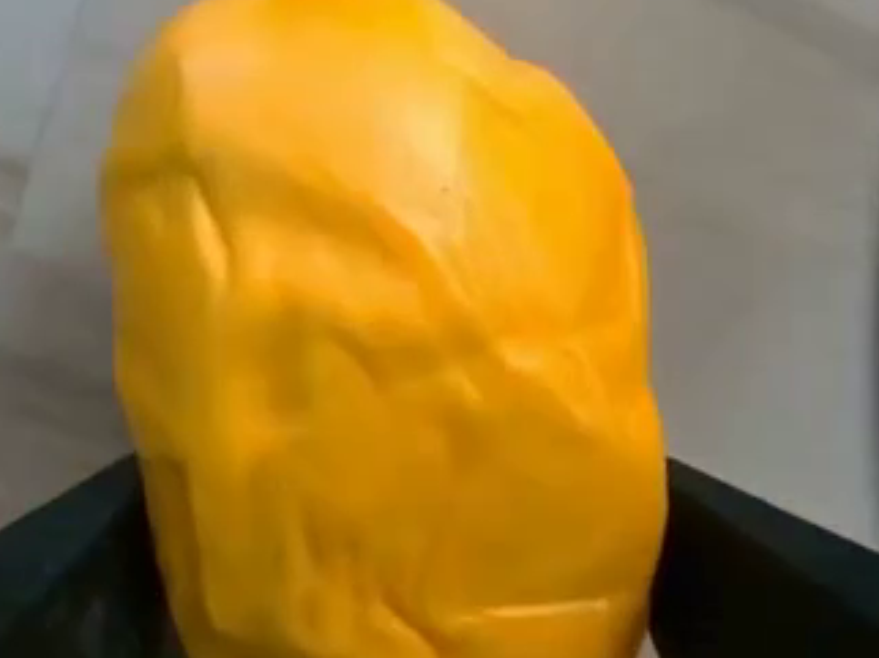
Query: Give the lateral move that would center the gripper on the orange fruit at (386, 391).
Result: Left: 6 mm.
